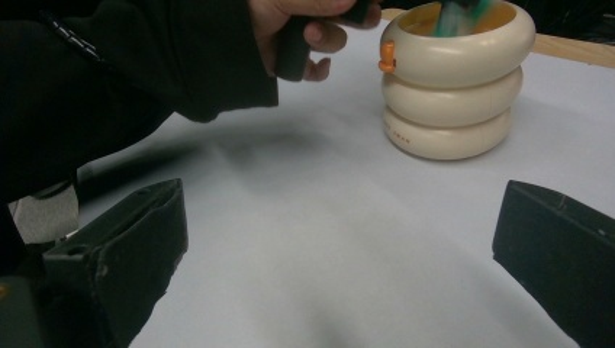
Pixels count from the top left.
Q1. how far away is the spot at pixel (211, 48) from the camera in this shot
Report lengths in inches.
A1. Around 7.9 in.

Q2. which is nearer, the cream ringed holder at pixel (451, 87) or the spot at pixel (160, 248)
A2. The spot at pixel (160, 248) is in front.

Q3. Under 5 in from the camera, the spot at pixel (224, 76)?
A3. No

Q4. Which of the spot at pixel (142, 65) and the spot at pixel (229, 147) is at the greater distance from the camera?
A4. I'd go with the spot at pixel (229, 147).

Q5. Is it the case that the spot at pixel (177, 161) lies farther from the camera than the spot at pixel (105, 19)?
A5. Yes

